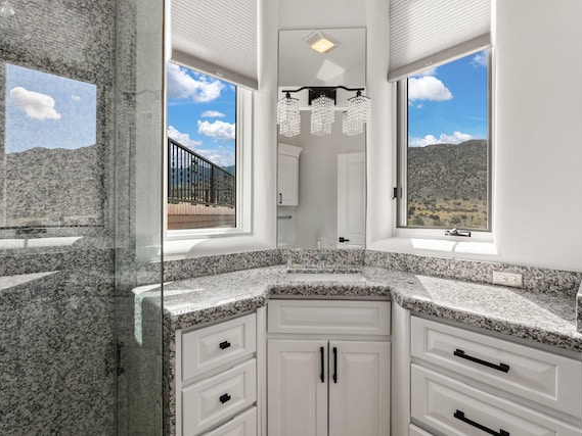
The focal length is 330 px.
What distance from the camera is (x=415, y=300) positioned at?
4.27 ft

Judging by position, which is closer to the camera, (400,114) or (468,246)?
(468,246)

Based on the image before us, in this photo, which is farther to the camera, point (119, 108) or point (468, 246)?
point (468, 246)

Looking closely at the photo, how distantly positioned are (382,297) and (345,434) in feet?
2.10

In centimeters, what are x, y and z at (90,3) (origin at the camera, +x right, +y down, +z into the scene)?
(-77, -82, 125)

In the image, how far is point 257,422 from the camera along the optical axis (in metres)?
1.38

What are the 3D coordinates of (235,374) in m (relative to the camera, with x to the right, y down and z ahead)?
(-0.22, 0.62, 1.30)

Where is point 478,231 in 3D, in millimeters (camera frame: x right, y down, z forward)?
(1060, 75, 1835)

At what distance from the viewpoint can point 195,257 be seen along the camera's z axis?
5.71 feet

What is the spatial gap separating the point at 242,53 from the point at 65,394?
6.35 ft

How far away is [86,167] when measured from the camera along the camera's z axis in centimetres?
124

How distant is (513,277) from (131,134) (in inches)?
69.6

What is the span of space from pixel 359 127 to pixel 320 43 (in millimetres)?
601

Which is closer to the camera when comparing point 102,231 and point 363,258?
point 102,231

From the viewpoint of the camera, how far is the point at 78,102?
3.95 ft

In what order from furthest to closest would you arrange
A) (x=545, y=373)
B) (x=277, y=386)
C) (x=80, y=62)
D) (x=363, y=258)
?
(x=363, y=258)
(x=277, y=386)
(x=80, y=62)
(x=545, y=373)

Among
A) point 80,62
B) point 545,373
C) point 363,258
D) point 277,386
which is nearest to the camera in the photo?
point 545,373

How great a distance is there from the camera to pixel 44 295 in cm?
115

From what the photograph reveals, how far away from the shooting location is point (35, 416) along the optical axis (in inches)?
44.8

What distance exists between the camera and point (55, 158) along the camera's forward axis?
1158mm

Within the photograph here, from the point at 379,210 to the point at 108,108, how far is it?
1.57m

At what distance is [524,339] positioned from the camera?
1.05m

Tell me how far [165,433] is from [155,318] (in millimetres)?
391
